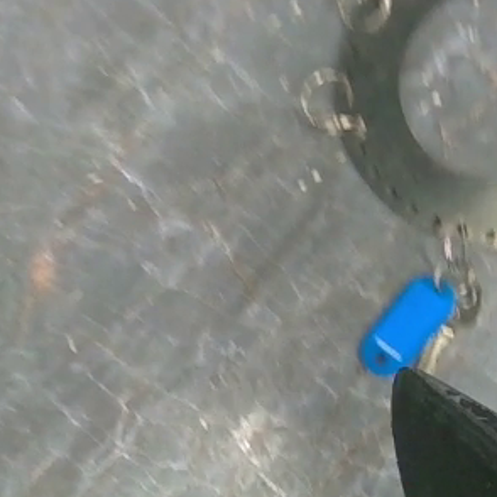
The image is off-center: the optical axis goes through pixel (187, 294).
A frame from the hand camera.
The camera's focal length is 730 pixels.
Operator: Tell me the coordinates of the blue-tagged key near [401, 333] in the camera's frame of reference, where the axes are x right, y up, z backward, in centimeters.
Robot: (9.1, -1.7, -31.0)
